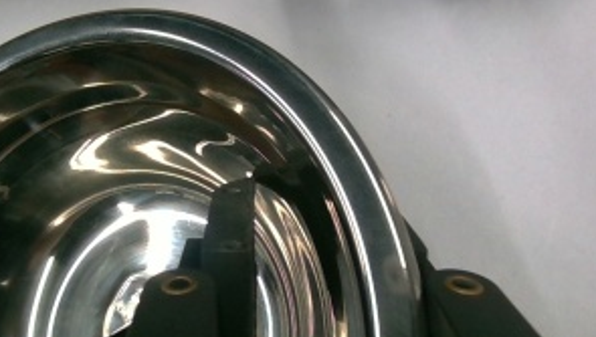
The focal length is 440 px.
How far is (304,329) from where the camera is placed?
86 millimetres

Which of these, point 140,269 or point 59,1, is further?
point 59,1

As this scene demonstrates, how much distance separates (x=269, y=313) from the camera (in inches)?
3.66

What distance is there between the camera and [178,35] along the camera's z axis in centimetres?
8.2

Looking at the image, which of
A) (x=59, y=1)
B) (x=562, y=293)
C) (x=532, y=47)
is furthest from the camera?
(x=59, y=1)

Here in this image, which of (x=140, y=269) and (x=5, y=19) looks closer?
(x=140, y=269)

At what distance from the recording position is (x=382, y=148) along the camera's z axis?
0.12 meters

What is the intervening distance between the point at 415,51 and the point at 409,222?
0.05 m

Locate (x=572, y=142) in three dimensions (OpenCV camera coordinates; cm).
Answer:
(6.5, -0.6, 11.0)

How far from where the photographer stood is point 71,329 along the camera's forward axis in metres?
0.10

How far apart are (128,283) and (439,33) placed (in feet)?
0.35

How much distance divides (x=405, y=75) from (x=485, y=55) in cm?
2.1

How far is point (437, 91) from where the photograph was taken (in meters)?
0.12

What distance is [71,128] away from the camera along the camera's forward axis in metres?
0.10

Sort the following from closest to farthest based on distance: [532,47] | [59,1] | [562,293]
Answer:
[562,293], [532,47], [59,1]

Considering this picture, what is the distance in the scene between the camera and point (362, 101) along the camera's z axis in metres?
0.13

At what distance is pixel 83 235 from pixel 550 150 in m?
0.12

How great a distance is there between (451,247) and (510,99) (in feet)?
0.14

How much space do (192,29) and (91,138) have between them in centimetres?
4.2

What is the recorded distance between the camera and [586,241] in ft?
0.34

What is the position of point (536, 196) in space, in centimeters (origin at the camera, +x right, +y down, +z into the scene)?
(5.6, 0.7, 10.8)

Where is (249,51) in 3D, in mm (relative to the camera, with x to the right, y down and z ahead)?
(-9, -21, 78)
